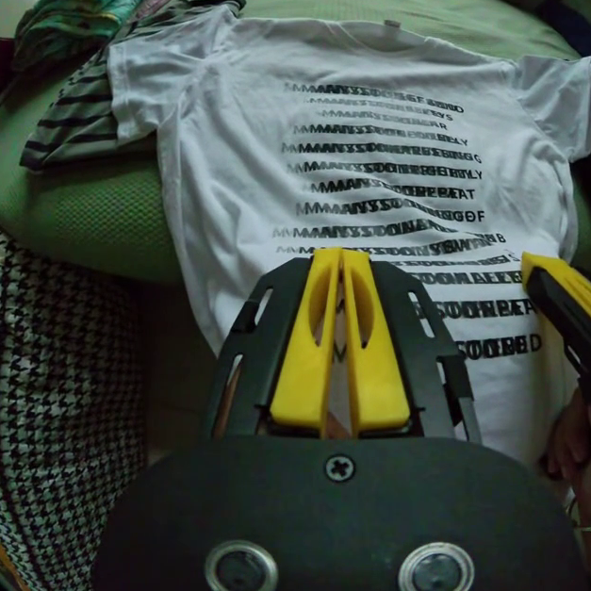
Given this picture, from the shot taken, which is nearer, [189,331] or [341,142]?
[341,142]

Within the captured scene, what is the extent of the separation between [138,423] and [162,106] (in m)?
0.78

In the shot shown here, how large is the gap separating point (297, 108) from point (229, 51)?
0.17 meters

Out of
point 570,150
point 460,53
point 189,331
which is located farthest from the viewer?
point 189,331

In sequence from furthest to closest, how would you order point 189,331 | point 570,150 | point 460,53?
1. point 189,331
2. point 460,53
3. point 570,150

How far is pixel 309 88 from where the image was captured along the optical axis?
0.30m

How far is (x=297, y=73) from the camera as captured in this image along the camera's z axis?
1.007 feet

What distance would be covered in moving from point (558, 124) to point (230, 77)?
0.56 meters

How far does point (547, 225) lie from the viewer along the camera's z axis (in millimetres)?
243

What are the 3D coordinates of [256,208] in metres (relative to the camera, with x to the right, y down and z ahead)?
(-0.045, -0.094, 0.284)

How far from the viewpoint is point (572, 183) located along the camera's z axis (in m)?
0.24

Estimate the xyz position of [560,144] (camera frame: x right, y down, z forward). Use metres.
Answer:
(0.440, -0.251, 0.247)

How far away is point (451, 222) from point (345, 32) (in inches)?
14.74

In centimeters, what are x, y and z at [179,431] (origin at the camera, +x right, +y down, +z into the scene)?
(-34.3, 38.7, 68.5)

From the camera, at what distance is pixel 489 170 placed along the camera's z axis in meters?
0.26

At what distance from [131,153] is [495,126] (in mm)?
536

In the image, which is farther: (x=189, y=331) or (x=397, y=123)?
(x=189, y=331)

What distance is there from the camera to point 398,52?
31.1cm

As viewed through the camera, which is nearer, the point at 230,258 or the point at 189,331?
the point at 230,258

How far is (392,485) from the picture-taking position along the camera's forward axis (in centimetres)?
4.5

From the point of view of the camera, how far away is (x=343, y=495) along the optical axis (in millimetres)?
46

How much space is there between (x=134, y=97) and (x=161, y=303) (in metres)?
0.55

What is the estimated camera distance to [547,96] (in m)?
0.24
